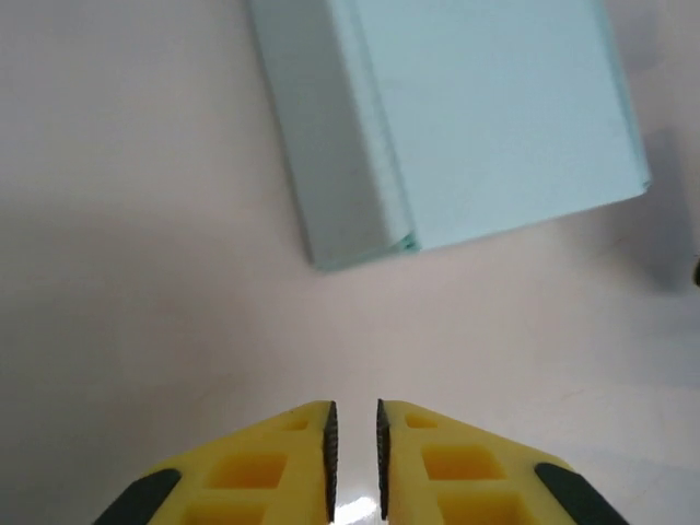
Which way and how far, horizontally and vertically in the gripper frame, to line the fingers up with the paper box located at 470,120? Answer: Right: 3.3 centimetres; up: 5.5 centimetres.
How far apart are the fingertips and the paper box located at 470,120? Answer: 8.8 centimetres.
